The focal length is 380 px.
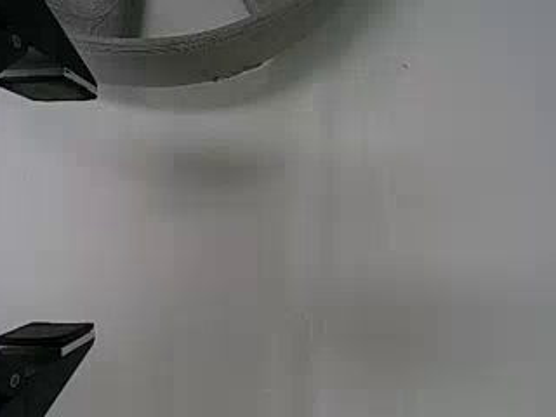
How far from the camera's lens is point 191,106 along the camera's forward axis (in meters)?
0.222

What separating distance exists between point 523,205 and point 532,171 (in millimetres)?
23

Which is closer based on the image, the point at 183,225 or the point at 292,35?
the point at 292,35

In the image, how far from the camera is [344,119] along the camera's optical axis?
0.231 m

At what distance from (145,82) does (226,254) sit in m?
0.104

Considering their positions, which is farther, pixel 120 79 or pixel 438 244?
pixel 438 244

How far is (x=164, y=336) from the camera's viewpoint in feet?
0.712

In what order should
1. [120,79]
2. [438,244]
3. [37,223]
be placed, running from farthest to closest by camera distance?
[438,244], [37,223], [120,79]

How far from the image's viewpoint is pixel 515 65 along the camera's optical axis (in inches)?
9.55

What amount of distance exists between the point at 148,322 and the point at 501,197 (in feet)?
0.753

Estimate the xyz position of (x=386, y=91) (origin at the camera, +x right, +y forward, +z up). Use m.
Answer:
(0.067, 0.234, 0.072)

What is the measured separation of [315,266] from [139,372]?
121 millimetres

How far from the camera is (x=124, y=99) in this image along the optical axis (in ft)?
0.717

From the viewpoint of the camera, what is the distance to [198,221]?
0.723ft

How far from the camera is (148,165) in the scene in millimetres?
219

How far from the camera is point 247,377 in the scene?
22.1 centimetres

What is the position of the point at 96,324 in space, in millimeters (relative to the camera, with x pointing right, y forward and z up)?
(-106, 214, -68)

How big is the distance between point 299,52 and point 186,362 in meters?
0.198

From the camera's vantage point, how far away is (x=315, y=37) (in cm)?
23.1

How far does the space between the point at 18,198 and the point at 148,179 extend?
76 mm

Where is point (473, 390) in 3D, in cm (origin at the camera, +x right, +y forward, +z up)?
(12.1, 23.4, -11.3)

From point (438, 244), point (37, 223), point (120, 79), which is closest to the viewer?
point (120, 79)

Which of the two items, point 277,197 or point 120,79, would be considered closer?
point 120,79
